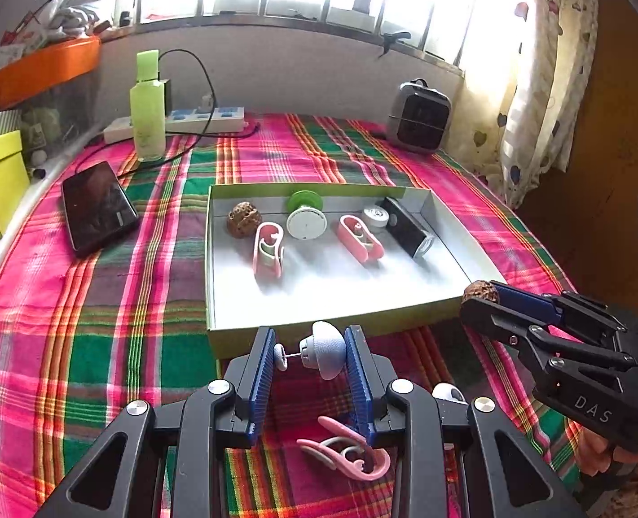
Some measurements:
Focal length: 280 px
Input: Which one is less deep in the scene, point x=386, y=468 or point x=353, y=180?
Output: point x=386, y=468
Input: Is point x=173, y=218 farther from the camera than point x=220, y=318, or is it the other way around?
Output: point x=173, y=218
Input: What's the spatial distance between point x=371, y=91 and point x=386, y=468? Report lengths in centimeters. A rough figure will do. Digits only.
Output: 73
